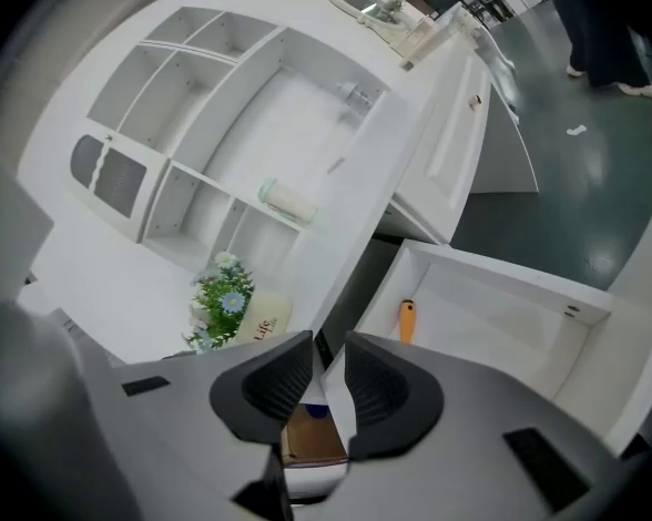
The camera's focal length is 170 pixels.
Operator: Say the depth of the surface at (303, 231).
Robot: 21.0 inches or so.
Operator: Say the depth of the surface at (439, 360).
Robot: 2.5 inches or so.
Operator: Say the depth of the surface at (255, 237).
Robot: 28.7 inches or so.
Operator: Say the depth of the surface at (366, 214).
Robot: 8.4 inches or so.
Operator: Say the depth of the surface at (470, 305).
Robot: 8.3 inches or so.
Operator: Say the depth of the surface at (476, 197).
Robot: 29.9 inches or so.
